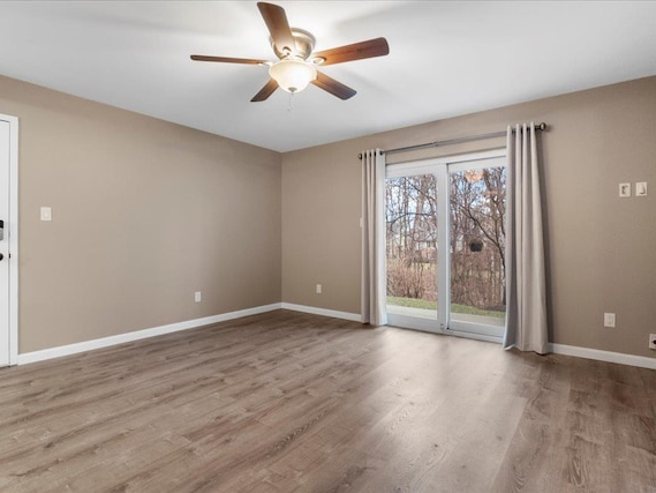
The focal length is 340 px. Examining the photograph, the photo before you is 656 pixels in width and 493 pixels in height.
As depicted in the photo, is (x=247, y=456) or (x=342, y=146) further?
(x=342, y=146)

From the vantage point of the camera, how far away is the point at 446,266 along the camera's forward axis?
13.3ft

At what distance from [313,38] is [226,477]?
268 cm

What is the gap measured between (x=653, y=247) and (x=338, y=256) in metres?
3.34

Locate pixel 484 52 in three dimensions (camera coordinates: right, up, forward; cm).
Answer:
(120, 148, 257)

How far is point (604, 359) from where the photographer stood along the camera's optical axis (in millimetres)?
3099

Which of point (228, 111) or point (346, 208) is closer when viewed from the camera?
point (228, 111)

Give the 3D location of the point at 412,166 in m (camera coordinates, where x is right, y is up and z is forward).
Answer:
(1.08, 1.03, 4.33)

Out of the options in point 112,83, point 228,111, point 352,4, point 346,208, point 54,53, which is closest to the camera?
point 352,4

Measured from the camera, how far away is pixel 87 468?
1.65 metres

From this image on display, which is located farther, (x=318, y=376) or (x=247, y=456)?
(x=318, y=376)

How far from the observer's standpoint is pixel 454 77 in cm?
297

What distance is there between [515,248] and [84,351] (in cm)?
450

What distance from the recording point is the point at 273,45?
220cm

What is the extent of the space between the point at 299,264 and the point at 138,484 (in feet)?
12.9

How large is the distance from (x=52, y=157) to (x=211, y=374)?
2.56 m

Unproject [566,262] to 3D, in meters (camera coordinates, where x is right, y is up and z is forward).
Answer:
(2.33, -0.16, 3.29)

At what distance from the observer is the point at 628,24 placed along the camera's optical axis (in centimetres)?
223

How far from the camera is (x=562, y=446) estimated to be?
1825 millimetres

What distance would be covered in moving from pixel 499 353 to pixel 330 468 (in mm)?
2377

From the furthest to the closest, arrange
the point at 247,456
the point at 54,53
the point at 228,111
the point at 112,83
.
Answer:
the point at 228,111
the point at 112,83
the point at 54,53
the point at 247,456

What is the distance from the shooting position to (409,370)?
2927mm

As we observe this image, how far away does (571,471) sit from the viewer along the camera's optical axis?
1.63 meters
